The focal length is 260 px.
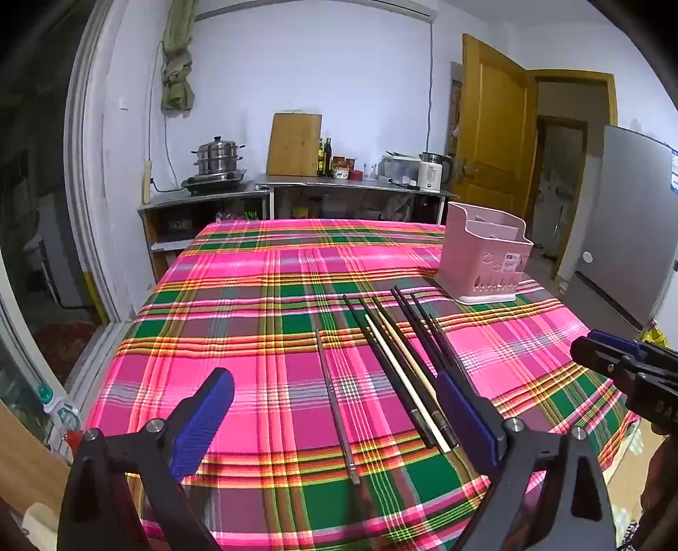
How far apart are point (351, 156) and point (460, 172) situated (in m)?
0.74

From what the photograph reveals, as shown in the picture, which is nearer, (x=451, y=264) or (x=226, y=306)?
(x=226, y=306)

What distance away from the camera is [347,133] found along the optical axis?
151.4cm

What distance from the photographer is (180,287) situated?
35.6cm

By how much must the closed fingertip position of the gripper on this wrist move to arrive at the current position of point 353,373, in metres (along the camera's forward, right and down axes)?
(0.120, 0.018, 0.041)

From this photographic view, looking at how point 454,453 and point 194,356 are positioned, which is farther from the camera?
point 194,356

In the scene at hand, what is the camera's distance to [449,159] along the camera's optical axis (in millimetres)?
1291

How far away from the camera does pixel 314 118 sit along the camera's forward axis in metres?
1.38

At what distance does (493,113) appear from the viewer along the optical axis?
121.2 centimetres

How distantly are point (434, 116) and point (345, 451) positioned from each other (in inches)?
83.29

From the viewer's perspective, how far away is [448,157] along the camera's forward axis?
4.225 feet

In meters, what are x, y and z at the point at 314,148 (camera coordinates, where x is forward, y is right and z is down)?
(1.469, -0.137, -0.949)

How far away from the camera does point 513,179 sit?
1.52 metres

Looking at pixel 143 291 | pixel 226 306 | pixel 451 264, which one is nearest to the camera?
pixel 226 306

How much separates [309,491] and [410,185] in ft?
5.27

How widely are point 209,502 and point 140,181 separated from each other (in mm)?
1471

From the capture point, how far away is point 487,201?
5.163 feet

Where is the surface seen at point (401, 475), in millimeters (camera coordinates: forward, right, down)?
(159, 50, 136)

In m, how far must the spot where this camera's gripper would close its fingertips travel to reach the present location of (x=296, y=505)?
0.11

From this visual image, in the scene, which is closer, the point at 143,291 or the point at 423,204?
the point at 143,291

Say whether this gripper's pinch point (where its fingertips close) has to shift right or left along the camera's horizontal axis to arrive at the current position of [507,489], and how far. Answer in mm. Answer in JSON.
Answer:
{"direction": "right", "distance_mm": 40}

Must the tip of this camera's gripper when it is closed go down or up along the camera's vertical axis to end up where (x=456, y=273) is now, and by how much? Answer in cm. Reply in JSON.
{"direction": "up", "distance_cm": 7.1}

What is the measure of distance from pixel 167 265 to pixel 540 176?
424.4cm

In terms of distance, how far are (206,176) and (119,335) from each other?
93.2cm

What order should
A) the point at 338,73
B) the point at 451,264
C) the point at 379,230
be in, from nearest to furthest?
the point at 451,264
the point at 379,230
the point at 338,73

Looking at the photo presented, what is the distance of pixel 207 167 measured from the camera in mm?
1175

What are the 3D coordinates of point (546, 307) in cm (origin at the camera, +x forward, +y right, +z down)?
(37.6, 40.1, 2.0)
